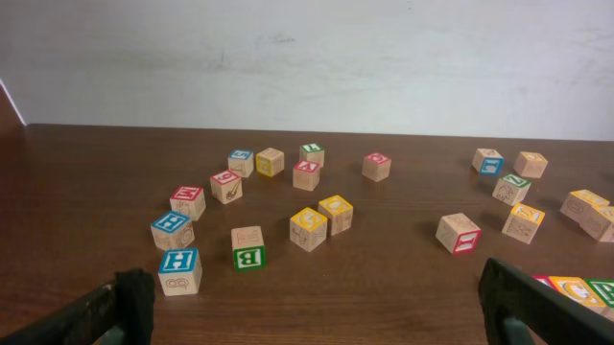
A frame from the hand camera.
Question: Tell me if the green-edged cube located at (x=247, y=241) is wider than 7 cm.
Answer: Nope.

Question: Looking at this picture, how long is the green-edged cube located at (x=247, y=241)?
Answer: Around 4.2 cm.

